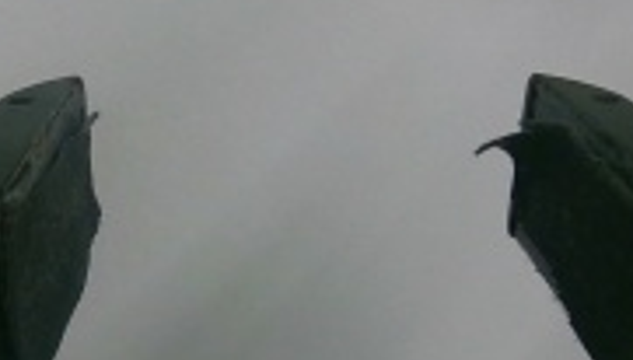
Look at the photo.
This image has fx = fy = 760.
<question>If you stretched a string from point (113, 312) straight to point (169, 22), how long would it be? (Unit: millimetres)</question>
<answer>About 75 millimetres</answer>
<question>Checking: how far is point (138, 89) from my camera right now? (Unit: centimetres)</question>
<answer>About 18.2 centimetres</answer>
